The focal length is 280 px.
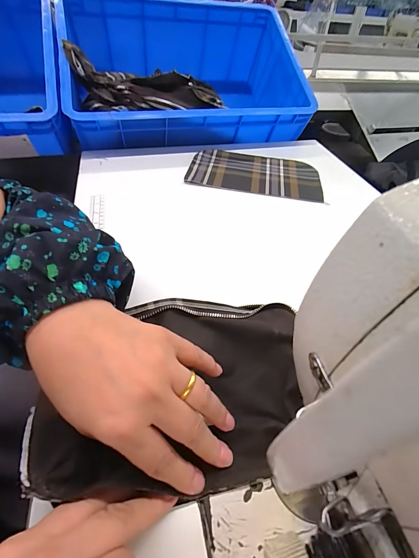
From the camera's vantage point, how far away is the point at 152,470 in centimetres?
18.1

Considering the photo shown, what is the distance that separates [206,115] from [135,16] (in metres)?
0.320

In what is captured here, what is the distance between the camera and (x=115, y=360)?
0.592 ft

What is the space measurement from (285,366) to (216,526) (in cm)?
12.2

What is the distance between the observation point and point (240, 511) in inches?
8.02

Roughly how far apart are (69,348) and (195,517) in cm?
14.5

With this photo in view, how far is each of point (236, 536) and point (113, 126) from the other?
591 millimetres

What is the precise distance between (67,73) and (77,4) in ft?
0.690

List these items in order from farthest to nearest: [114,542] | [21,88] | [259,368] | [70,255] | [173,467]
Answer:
1. [21,88]
2. [259,368]
3. [70,255]
4. [173,467]
5. [114,542]

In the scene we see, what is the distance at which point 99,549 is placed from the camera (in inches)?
5.81

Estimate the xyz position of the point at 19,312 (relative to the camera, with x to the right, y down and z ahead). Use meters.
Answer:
(-0.126, 0.021, 0.190)

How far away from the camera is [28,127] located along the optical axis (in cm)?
48.3

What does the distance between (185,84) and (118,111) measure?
23.2 cm

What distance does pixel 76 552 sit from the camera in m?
0.141

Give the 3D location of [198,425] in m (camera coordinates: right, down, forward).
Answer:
(-0.007, 0.099, 0.195)

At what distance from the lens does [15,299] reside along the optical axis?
19.0 cm

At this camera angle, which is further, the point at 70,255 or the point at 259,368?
the point at 259,368

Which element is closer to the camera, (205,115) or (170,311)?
(170,311)

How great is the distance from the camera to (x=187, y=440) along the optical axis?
0.624 ft

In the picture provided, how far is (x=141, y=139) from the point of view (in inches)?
21.67

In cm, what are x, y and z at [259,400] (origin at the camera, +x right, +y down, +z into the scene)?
(4.3, 10.4, 24.4)

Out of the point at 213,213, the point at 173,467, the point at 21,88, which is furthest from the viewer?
the point at 21,88

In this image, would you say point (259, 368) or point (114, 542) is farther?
point (259, 368)
